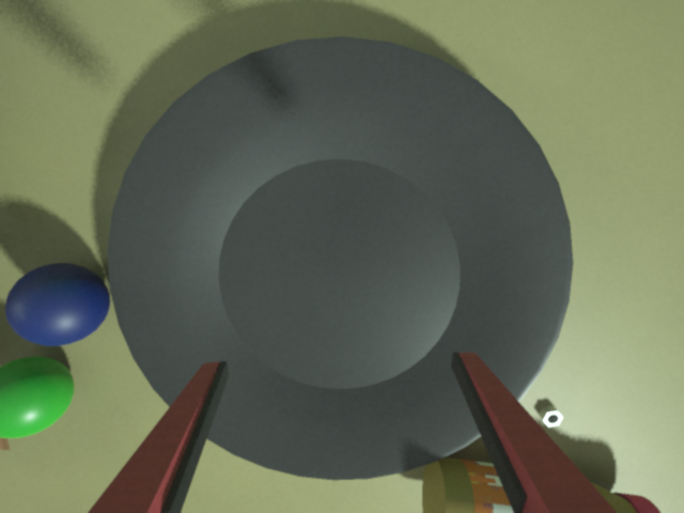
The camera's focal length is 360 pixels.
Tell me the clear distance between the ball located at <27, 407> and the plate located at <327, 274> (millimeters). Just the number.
44
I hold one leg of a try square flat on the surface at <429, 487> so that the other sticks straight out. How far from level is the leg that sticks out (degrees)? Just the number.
0
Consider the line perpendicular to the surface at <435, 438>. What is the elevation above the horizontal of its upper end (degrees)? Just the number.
70
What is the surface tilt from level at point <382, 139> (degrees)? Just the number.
20
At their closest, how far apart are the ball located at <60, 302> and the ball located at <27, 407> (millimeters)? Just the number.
20
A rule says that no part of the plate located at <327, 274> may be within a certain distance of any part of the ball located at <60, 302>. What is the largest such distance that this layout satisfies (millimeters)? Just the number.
6
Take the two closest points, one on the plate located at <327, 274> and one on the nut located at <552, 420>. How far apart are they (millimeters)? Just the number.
34
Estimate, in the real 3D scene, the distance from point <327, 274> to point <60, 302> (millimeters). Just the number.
121
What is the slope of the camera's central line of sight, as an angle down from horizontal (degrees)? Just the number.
75
